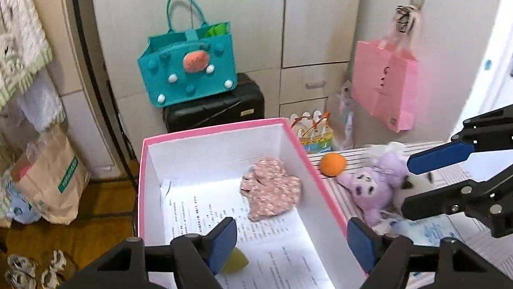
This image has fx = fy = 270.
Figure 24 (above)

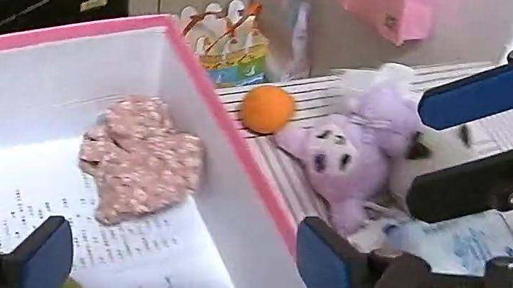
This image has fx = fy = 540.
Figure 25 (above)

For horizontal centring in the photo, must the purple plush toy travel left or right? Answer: left
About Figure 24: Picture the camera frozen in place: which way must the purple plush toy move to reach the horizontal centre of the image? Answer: left
